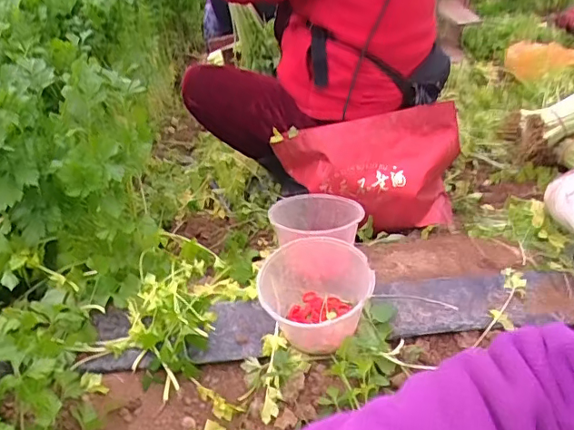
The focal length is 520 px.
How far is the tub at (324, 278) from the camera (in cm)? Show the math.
Endpoints: (256, 285), (375, 285)
True span ≈ 17.7 cm
Apparent span = 375 - 256 = 119 px
Distance from the camera = focal length · true span / apparent span = 520 · 17.7 / 119 = 77.3 cm
